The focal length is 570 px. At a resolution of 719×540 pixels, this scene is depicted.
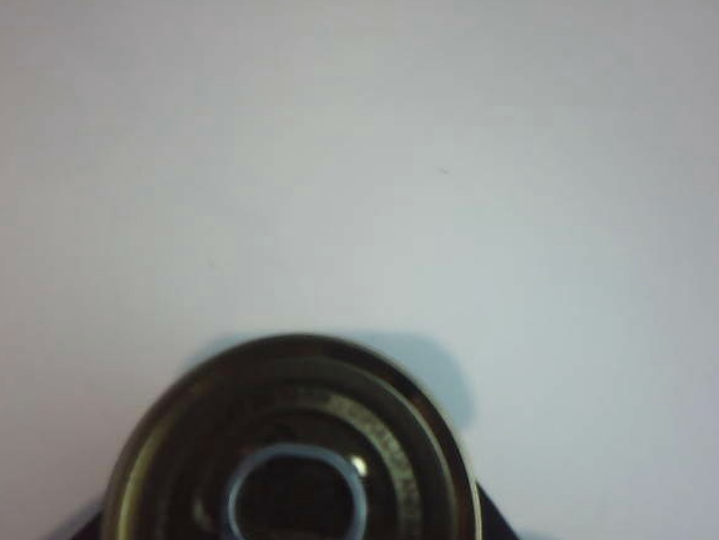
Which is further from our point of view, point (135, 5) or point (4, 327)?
point (135, 5)

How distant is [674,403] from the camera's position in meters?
0.162

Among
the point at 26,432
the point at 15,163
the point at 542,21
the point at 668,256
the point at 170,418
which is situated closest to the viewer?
the point at 170,418

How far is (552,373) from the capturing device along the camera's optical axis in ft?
0.547

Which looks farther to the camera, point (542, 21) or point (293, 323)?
point (542, 21)

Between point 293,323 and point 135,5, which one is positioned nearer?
point 293,323

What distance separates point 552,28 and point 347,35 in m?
0.082

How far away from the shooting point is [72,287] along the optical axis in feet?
0.596

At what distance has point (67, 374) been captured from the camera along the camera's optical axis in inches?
6.66

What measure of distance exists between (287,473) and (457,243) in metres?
0.117

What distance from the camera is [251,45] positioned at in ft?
0.745

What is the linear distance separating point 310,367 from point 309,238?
10.2 cm

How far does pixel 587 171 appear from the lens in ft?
0.648

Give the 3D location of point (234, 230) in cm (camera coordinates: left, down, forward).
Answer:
(4.2, -1.3, 19.0)

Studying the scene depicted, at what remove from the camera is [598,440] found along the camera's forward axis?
6.22 inches

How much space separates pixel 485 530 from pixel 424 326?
0.301 feet

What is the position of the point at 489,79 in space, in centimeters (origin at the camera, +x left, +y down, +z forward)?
(-4.9, -7.3, 21.7)

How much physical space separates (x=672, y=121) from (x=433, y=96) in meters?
0.087

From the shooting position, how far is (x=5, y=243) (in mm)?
189

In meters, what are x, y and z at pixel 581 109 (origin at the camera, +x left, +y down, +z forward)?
(-0.082, -0.059, 0.210)

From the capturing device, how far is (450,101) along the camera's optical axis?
0.213 meters

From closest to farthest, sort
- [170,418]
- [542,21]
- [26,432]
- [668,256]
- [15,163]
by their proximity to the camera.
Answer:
[170,418]
[26,432]
[668,256]
[15,163]
[542,21]

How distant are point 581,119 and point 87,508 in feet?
0.663
